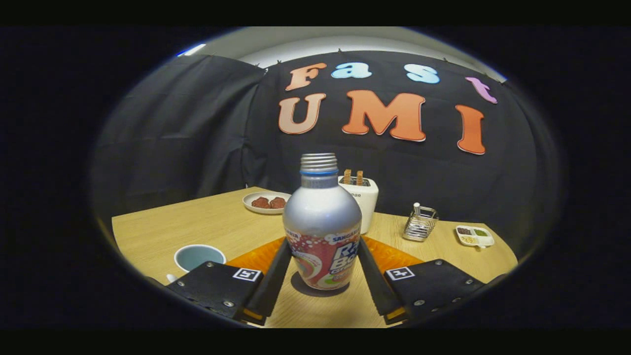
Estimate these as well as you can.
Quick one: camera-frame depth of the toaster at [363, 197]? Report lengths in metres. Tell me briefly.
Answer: 0.402 meters from the camera.
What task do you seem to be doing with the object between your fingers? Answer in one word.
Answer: Grasping
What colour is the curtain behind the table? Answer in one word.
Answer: Black
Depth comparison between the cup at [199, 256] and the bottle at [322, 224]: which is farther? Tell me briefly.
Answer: Looks like the cup.
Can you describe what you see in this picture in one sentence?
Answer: A gripper is around a metallic bottle above a wooden table holding a toaster, a cup, a plate of food and other tableware, with colourful letters on a black curtain behind.
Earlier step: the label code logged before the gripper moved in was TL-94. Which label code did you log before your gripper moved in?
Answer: The label code I logged was TL-94.
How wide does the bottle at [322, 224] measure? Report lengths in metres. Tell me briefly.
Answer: About 0.059 meters.
